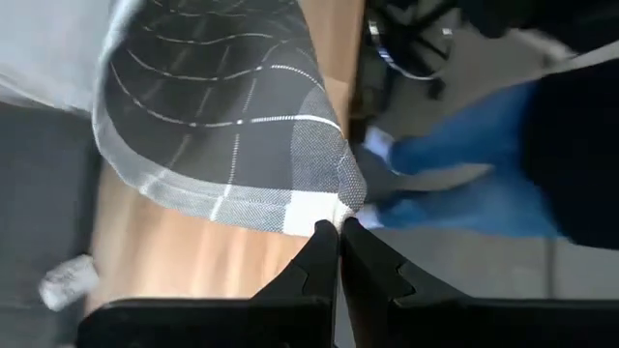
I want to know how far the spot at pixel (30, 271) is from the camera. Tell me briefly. Approximately 32.0 cm.
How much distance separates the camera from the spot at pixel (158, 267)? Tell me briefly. Roughly 35.9 cm.
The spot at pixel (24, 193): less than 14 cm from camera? No.
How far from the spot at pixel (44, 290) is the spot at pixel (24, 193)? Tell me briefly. Close to 10.3 cm.
